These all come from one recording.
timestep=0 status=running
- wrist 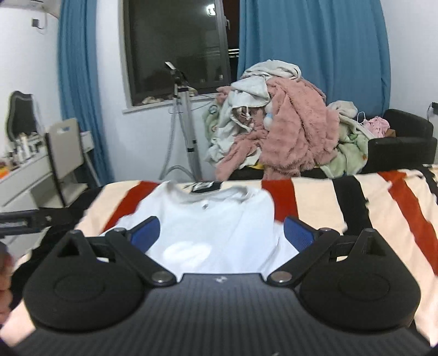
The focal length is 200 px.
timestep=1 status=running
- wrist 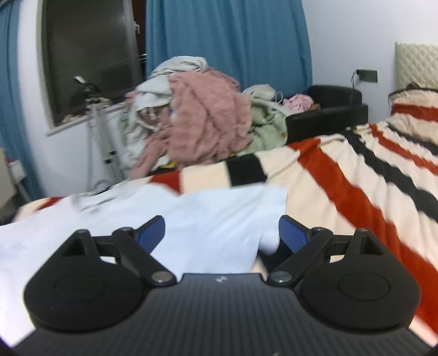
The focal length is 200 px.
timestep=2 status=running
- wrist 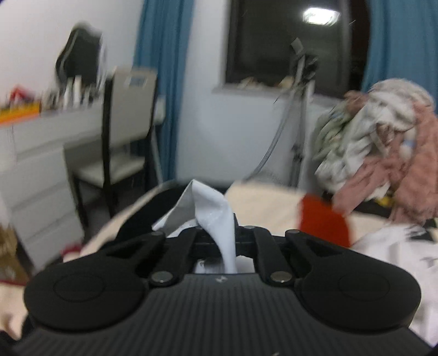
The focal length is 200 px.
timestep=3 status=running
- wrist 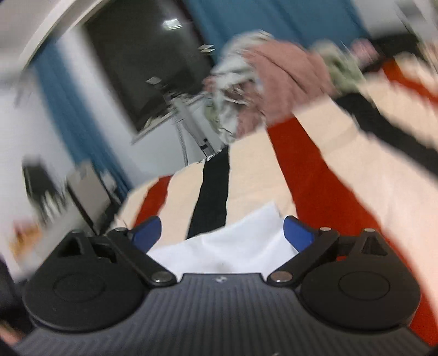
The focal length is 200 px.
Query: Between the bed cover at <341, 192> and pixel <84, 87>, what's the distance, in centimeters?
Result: approximately 215.4 centimeters
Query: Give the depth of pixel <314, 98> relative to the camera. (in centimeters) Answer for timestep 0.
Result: approximately 101.3 centimeters
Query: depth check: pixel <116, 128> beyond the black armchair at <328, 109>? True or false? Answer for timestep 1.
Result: true
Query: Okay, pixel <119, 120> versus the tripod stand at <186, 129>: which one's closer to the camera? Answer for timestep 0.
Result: the tripod stand at <186, 129>
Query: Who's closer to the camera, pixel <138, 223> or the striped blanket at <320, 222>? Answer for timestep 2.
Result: pixel <138, 223>
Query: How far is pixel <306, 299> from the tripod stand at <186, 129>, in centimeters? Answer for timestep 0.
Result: approximately 136.6 centimeters
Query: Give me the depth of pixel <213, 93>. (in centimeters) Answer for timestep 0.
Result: approximately 157.5 centimeters
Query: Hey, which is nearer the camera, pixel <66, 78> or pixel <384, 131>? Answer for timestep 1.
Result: pixel <384, 131>
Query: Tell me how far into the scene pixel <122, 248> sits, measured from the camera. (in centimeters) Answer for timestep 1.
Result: approximately 7.1 centimeters
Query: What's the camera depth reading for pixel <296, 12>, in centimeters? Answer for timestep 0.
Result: approximately 114.7 centimeters
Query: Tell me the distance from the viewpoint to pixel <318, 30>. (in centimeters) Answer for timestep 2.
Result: approximately 108.3 centimeters
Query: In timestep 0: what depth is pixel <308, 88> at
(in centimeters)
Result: approximately 106.8 centimeters
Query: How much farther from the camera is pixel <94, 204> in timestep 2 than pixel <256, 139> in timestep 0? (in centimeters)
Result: 17.4 centimeters
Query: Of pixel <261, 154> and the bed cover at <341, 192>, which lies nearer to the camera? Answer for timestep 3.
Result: the bed cover at <341, 192>
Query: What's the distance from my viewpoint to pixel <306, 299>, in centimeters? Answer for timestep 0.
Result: approximately 4.5 centimeters
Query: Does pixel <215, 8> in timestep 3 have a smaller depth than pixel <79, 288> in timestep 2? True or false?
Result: false
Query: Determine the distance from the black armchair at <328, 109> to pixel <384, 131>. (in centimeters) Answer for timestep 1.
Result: approximately 47.1 centimeters
